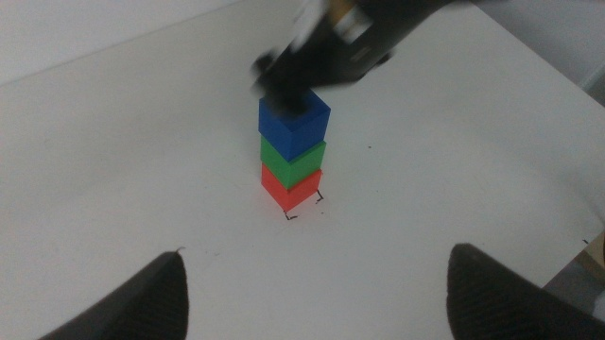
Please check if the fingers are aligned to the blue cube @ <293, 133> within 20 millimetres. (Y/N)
N
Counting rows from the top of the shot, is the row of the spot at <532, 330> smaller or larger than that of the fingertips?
larger
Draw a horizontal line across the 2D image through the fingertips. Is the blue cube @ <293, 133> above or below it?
above
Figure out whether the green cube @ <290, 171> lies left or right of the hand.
left
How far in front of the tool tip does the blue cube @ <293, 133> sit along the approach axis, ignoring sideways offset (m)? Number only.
0.267
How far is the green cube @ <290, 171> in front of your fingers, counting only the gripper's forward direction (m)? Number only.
0.304
